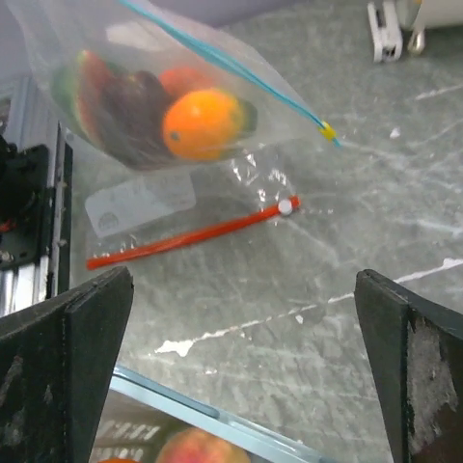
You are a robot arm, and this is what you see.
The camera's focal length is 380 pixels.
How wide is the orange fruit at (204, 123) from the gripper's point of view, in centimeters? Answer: 6.9
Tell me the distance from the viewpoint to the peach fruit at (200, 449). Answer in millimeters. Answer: 284
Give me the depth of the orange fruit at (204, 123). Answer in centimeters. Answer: 30.3
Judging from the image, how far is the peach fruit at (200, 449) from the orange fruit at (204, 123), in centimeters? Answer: 25.1
